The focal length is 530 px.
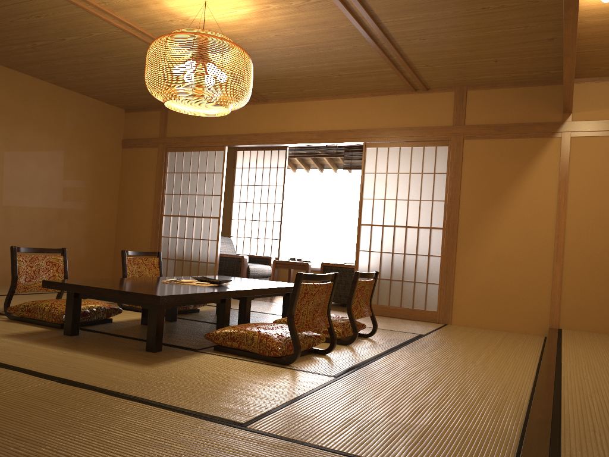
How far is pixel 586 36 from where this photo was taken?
4125mm

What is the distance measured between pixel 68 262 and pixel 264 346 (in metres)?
4.78

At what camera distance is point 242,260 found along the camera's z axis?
7062 mm

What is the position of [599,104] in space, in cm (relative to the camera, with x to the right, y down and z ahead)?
(279, -127, 498)

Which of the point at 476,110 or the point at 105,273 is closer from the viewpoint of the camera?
the point at 476,110

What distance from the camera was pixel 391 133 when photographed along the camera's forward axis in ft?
19.2

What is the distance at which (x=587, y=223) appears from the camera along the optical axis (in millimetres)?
4980

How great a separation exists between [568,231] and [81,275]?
234 inches

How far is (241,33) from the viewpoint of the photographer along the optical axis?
14.9 feet

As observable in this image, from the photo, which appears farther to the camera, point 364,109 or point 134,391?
point 364,109

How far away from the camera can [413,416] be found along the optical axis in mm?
2260

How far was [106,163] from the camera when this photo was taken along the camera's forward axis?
24.3ft

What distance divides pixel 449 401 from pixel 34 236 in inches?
223

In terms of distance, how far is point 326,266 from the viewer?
6529 millimetres

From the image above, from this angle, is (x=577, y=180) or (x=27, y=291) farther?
(x=577, y=180)

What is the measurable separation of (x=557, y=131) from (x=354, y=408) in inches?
158

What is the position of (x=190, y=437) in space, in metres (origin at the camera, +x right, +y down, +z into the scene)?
(-0.40, 0.69, 1.84)

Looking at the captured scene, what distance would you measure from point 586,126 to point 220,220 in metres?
4.27

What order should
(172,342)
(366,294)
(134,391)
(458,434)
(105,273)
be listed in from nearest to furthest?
(458,434) → (134,391) → (172,342) → (366,294) → (105,273)

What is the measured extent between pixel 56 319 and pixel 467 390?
8.93 ft

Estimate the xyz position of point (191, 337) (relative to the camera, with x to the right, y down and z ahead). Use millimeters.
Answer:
(-801, 696, 3748)

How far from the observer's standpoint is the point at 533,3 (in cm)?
368

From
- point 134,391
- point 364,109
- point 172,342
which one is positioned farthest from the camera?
point 364,109
